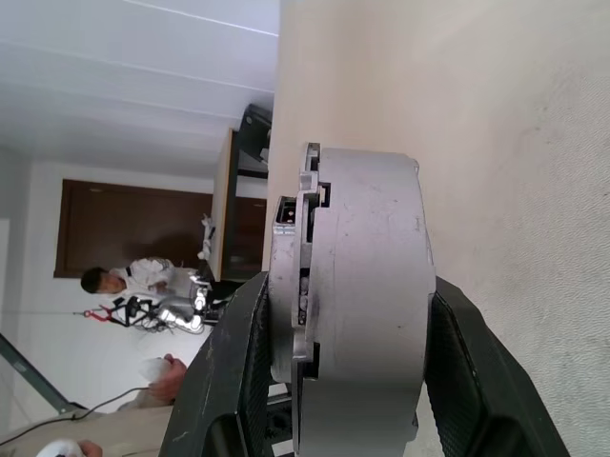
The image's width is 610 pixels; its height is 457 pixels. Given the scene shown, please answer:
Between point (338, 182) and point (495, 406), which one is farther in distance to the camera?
point (338, 182)

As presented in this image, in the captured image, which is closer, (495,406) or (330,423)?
(495,406)

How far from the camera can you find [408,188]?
0.092 metres

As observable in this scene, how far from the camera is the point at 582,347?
5.51 inches

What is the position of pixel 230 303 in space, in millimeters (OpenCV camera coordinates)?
(-15, 17, 82)

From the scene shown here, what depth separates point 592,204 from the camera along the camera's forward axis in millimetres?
142

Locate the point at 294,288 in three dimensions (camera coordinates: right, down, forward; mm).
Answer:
(-1, 14, 83)

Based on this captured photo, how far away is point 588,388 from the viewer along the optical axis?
137 millimetres

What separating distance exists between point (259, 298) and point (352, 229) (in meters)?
0.025

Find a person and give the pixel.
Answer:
(129, 279)

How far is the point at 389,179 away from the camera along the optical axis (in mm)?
94

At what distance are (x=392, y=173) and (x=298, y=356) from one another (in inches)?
1.98

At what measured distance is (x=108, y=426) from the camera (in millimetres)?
807

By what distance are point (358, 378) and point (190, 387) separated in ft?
0.109

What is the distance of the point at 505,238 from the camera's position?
0.180m

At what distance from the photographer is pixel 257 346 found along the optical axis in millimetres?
71

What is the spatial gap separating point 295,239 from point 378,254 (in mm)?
19

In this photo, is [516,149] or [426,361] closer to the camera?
[426,361]
